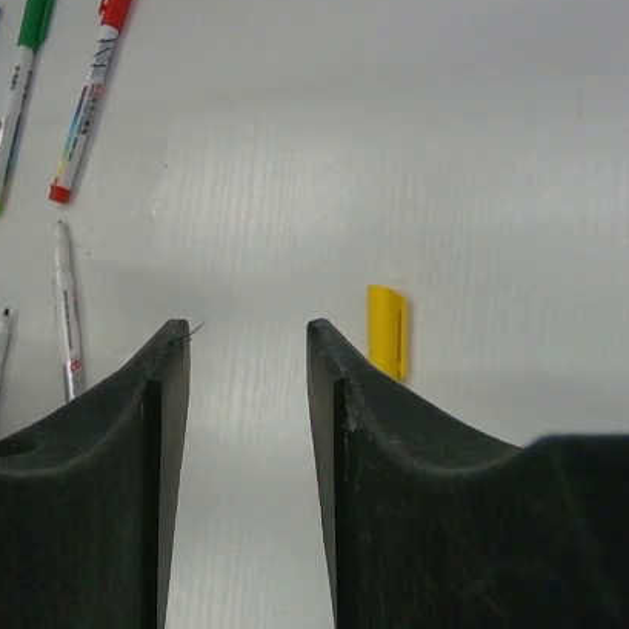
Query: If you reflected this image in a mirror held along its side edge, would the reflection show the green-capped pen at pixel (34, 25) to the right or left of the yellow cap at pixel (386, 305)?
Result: right
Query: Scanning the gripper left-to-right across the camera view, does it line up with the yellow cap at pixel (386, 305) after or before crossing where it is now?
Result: after
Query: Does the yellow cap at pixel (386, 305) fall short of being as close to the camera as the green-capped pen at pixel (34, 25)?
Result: no
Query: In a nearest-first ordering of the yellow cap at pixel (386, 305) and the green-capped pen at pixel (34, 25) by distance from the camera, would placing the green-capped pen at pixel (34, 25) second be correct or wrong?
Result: correct
